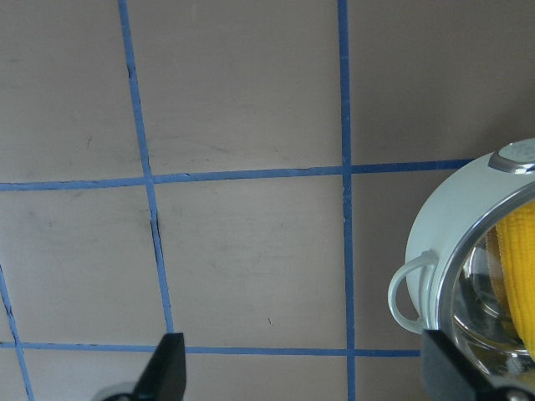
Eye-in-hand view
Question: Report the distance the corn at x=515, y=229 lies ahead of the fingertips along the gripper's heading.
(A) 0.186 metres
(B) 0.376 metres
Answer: A

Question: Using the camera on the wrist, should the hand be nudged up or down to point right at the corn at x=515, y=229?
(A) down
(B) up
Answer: B

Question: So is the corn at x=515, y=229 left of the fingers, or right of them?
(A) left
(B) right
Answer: B

